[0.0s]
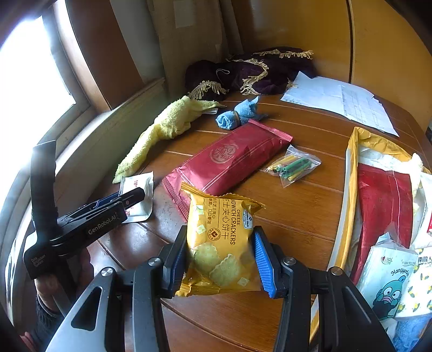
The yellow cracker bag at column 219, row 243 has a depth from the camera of 9.8 cm.
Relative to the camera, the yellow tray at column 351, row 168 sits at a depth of 13.2 cm.
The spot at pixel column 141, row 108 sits 31.3 cm from the camera.
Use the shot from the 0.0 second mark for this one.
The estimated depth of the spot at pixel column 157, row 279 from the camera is 6.7 cm.
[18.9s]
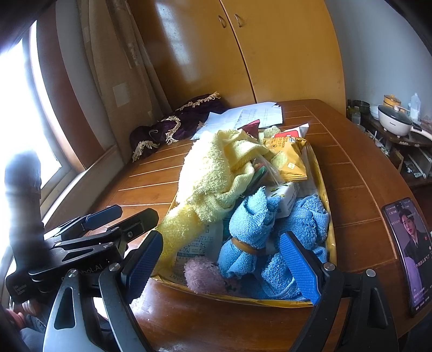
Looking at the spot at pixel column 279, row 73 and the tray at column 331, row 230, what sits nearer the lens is the tray at column 331, row 230.
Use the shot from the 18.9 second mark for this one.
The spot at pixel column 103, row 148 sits 46.8 cm from the camera.
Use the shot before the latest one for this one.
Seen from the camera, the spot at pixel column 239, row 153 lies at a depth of 20.3 cm.
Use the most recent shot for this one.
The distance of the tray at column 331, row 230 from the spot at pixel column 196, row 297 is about 15.8 cm.
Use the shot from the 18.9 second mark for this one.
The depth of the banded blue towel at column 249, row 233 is 12.2 cm.
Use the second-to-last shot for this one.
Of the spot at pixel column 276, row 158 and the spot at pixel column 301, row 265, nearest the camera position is the spot at pixel column 301, row 265.
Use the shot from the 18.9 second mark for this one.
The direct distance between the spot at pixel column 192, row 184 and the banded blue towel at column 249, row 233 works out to 6.0 cm.
